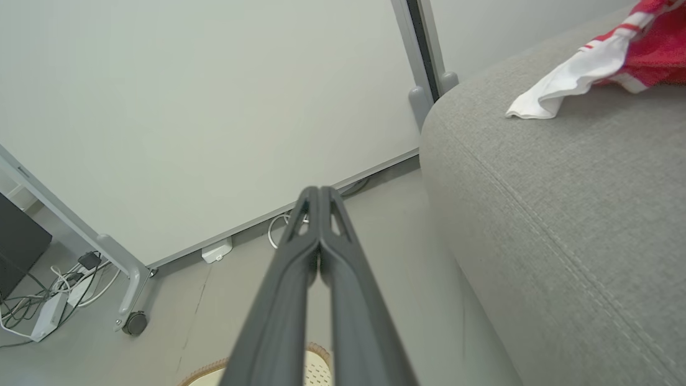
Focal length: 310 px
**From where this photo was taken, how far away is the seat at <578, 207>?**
approx. 222mm

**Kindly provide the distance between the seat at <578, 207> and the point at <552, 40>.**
approx. 307mm

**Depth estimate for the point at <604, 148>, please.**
approx. 235mm

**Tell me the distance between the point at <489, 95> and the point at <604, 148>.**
approx. 157mm

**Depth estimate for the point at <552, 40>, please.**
approx. 408mm

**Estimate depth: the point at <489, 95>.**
approx. 366mm

